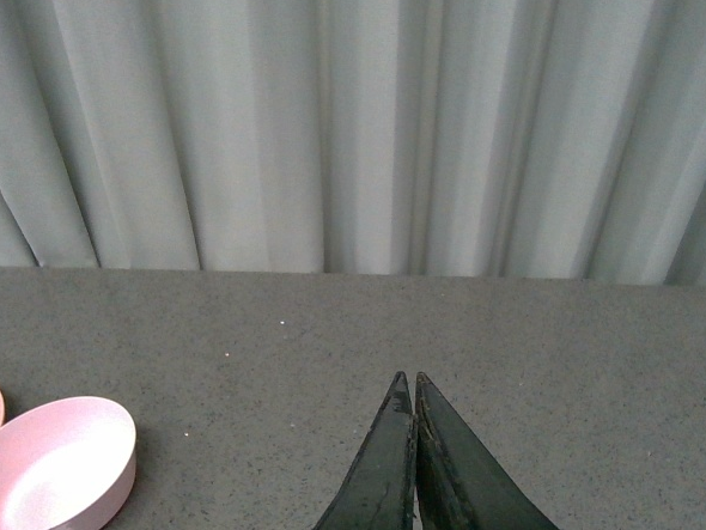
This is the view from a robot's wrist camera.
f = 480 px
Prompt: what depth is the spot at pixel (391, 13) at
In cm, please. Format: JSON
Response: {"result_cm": 51.4}

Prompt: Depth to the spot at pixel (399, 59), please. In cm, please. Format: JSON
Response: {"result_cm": 53.8}

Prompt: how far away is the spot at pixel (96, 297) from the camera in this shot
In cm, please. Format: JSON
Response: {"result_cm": 62.3}

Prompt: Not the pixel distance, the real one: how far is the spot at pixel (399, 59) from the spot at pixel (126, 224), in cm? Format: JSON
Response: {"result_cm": 40.3}

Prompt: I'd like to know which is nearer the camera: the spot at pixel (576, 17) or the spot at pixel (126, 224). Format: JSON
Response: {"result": "spot at pixel (576, 17)"}

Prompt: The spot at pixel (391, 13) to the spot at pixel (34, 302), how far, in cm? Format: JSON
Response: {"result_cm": 56.1}

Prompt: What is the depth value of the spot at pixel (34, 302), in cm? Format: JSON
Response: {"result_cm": 61.3}

